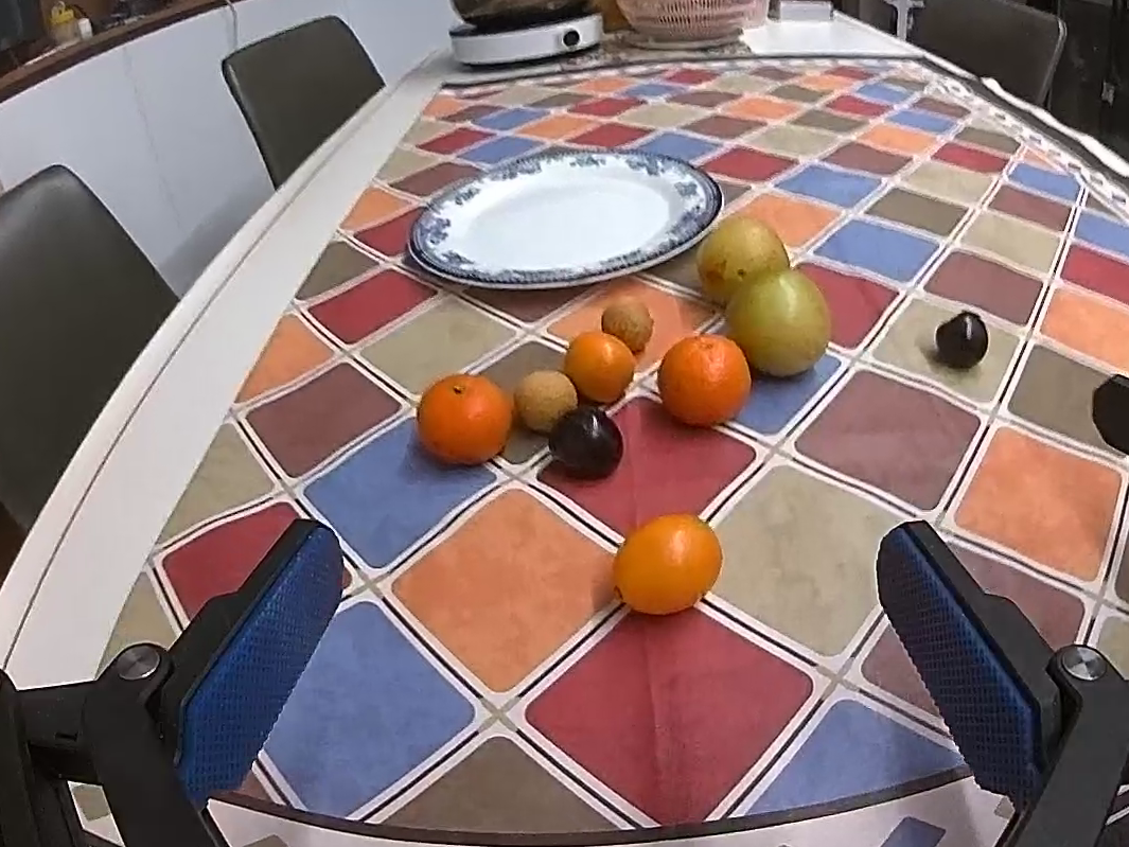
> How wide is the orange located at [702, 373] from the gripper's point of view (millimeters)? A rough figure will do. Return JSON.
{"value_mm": 40}
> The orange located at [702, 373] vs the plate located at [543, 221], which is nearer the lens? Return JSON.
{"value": "orange"}
